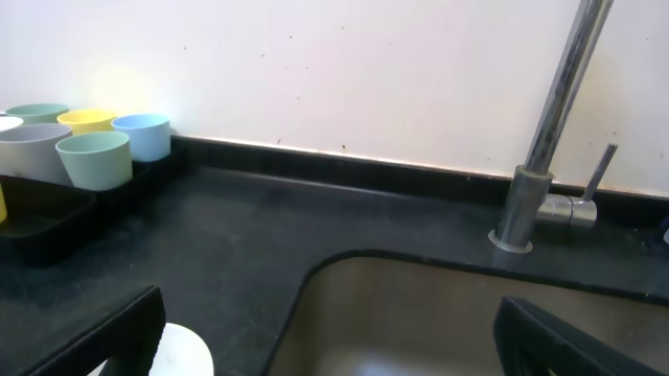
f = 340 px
What's the distance to the spot at column 312, row 341 from the camera position?
27.8 centimeters
Who's closer to the camera, the spot at column 444, row 179 or the spot at column 40, row 77?
The spot at column 444, row 179
Between the spot at column 164, row 138 and the spot at column 516, row 210, which is nearer the lens?
The spot at column 516, row 210
Along the viewing direction, how far away is the spot at column 184, row 53?
48.2 centimeters
How far is the spot at column 424, row 59 from where the picture was taken?
42.3 centimeters
Estimate the true distance between the spot at column 164, row 138 and the spot at column 516, row 210.
46.1 centimeters
